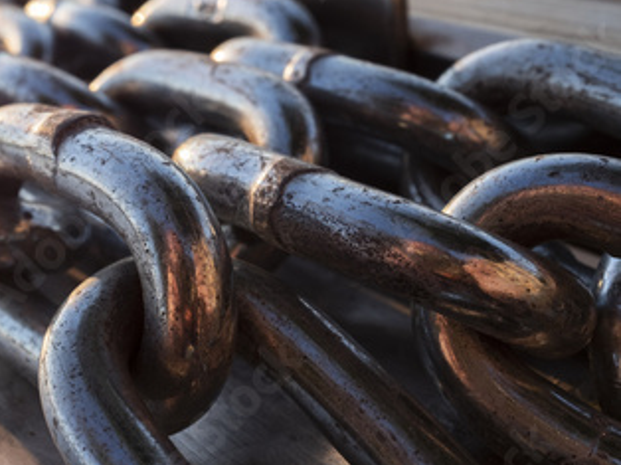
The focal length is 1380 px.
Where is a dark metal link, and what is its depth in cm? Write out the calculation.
Location: (392, 246)
Edge pixels: (175, 155), (590, 329)
Apparent span = sqrt((590 - 175)^2 + (329 - 155)^2) = 450 px
Real span: about 9.0 cm
Distance = focal length * real span / apparent span = 1380 * 9.0 / 450 = 27.6 cm
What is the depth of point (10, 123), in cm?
32.6
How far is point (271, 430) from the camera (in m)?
0.316
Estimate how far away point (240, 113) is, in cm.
34.9
